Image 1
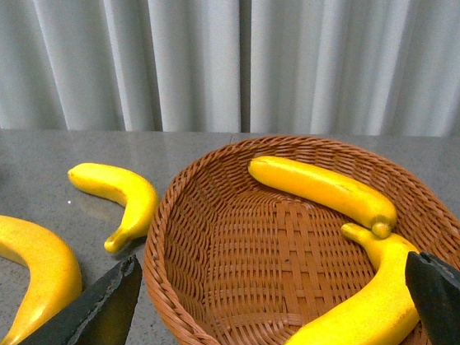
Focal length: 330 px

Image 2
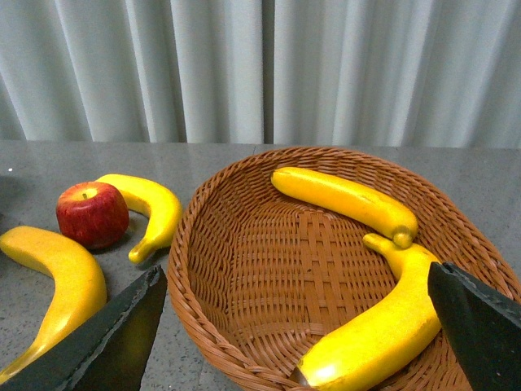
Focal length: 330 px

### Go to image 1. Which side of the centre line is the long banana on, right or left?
right

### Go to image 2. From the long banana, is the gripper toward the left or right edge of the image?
left

